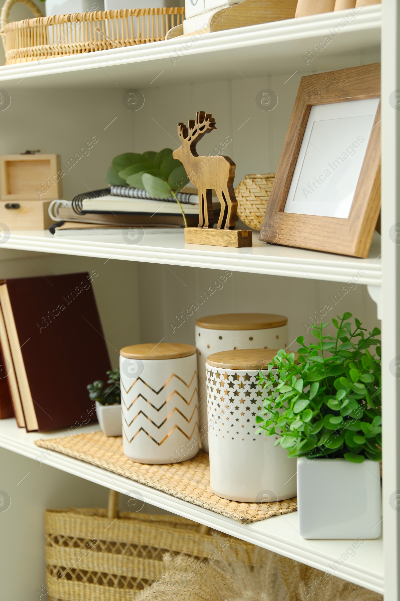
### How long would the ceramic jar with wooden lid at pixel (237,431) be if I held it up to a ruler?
0.175 m

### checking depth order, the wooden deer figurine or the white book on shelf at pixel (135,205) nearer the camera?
the wooden deer figurine

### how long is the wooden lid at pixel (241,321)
0.117 m

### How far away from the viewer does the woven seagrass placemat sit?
1.122 m

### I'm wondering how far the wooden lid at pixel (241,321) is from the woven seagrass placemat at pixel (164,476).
0.220 m

